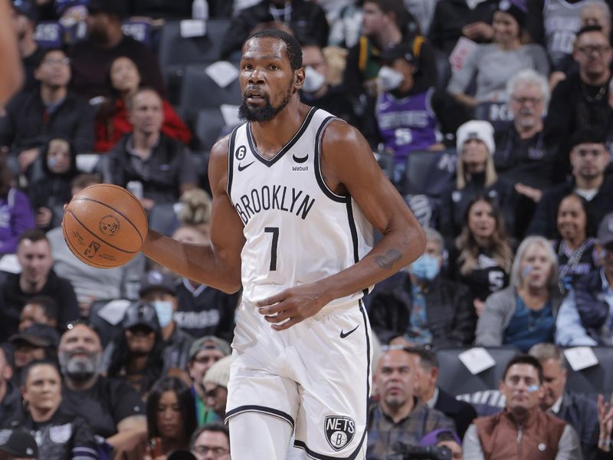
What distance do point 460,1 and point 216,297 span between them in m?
6.84

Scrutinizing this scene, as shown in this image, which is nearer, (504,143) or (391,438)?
(391,438)

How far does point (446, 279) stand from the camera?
16.8 meters

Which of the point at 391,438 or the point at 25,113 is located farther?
the point at 25,113

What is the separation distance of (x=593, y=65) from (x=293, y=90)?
11095 millimetres

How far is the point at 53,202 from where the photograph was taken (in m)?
19.1

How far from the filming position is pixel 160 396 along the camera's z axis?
1360 centimetres

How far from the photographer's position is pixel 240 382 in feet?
25.8

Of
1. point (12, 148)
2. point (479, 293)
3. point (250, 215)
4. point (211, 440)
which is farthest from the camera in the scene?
point (12, 148)

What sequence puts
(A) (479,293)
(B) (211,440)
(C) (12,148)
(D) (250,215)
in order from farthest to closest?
(C) (12,148) > (A) (479,293) > (B) (211,440) > (D) (250,215)

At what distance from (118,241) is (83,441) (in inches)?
217

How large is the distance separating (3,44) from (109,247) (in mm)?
4795

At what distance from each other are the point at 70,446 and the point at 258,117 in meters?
5.91

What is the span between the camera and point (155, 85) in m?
20.6

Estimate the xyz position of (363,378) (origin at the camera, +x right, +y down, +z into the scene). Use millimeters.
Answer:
(208, 541, 8031)

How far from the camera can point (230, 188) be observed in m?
8.27

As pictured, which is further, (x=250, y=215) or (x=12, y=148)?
(x=12, y=148)

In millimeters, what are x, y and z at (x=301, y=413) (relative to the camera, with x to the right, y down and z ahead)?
(-18, 660, 7922)

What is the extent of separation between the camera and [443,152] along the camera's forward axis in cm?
1864

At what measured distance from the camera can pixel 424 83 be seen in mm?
19797

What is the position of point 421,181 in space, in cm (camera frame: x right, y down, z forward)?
(98, -41, 1873)

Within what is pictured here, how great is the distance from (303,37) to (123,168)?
2.44 meters

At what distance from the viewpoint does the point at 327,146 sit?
25.8 feet
